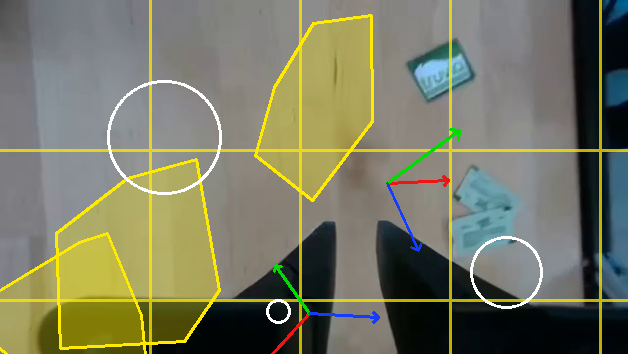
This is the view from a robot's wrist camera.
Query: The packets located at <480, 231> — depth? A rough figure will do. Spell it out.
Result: eleven inches
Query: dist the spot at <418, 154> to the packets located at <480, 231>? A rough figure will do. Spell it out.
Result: four inches
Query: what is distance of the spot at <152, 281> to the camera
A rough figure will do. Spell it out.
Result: ten inches
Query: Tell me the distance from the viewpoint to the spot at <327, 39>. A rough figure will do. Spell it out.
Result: eleven inches
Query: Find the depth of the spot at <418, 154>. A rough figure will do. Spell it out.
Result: eleven inches
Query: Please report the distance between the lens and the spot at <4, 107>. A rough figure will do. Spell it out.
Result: ten inches
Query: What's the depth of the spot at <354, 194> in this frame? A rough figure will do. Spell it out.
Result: eleven inches
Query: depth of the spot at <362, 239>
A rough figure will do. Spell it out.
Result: eleven inches
